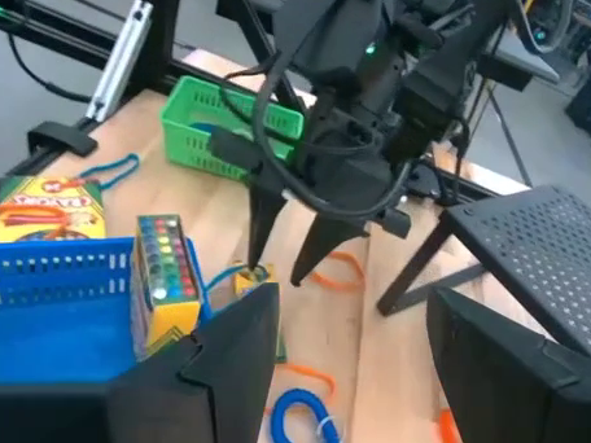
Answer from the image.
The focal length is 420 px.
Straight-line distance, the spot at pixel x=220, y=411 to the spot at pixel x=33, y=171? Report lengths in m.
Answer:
~0.425 metres.
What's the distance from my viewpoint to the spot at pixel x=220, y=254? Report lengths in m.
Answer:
~0.406 metres.
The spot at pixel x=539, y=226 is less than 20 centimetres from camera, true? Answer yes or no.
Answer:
No.
